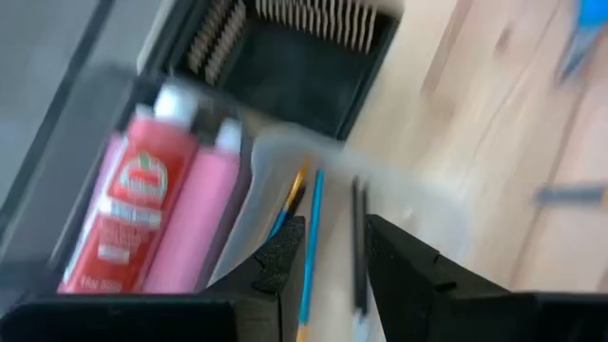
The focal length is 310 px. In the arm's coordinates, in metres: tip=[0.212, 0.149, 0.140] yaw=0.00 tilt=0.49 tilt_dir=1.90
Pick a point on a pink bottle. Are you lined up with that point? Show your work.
Pink bottle: pixel (194, 223)
Spot straight below the gripper: (351, 217)
Gap right in the image ~ -0.112 m
Gap up in the image ~ -0.003 m
Image right, in the arm's axes = (cos(yaw), sin(yaw)) = (cos(0.00), sin(0.00)) = (1.000, 0.000)
Image up, in the arm's axes = (-sin(yaw), cos(yaw)) = (0.000, 1.000)
Move = gap right * image right + gap up * image up = -0.112 * (1.000, 0.000) + (-0.003) * (0.000, 1.000) = (-0.112, -0.003) m
New position = tip + move = (0.212, 0.149) + (-0.112, -0.003) = (0.100, 0.146) m
Length of the move = sqrt((-0.112)**2 + (-0.003)**2) = 0.112 m
Lined up (within 0.02 m)? 0.112 >= 0.02, so no
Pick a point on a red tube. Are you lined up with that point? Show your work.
Red tube: pixel (127, 204)
Spot straight below the gripper: (351, 217)
Gap right in the image ~ -0.143 m
Gap up in the image ~ 0.010 m
Image right, in the arm's axes = (cos(yaw), sin(yaw)) = (cos(0.00), sin(0.00)) = (1.000, 0.000)
Image up, in the arm's axes = (-sin(yaw), cos(yaw)) = (0.000, 1.000)
Move = gap right * image right + gap up * image up = -0.143 * (1.000, 0.000) + 0.010 * (0.000, 1.000) = (-0.143, 0.010) m
New position = tip + move = (0.212, 0.149) + (-0.143, 0.010) = (0.069, 0.159) m
Length of the move = sqrt((-0.143)**2 + 0.010**2) = 0.143 m
Lined up (within 0.02 m)? 0.143 >= 0.02, so no
